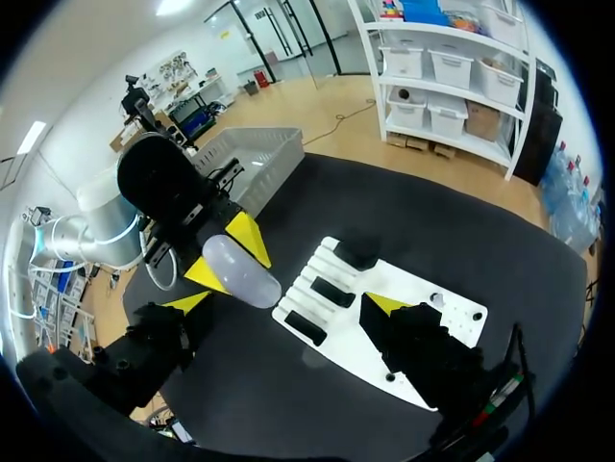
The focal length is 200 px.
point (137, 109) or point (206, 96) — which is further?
point (206, 96)

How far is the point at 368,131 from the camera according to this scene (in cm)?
165.9

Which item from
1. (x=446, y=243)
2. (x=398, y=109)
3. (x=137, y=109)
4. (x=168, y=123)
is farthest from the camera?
(x=168, y=123)

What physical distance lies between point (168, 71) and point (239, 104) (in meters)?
1.72

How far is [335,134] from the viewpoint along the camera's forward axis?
1788 mm

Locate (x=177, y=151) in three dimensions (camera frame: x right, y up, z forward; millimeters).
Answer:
(-101, 63, 146)

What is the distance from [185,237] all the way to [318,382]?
24.8 centimetres

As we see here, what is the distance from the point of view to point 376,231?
0.31 m

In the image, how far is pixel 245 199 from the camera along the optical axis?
0.38m

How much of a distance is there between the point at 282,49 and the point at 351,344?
427.0 cm

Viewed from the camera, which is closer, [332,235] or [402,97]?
[332,235]

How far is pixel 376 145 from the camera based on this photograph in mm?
1516

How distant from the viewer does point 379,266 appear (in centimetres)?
27.3

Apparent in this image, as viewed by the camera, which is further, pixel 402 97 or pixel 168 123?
pixel 168 123

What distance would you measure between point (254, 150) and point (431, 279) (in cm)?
57.2

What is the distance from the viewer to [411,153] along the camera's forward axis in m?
1.34

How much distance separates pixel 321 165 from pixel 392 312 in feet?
1.34

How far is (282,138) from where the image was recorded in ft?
1.59

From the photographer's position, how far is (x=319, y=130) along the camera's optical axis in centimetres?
191.5

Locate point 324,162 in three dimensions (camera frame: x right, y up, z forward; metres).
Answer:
(0.067, 0.142, 0.447)

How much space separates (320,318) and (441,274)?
7.44 inches

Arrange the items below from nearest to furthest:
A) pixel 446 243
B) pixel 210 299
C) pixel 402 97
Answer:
pixel 210 299 → pixel 446 243 → pixel 402 97

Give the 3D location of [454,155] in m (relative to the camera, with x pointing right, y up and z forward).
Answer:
(1.202, 0.522, 1.122)
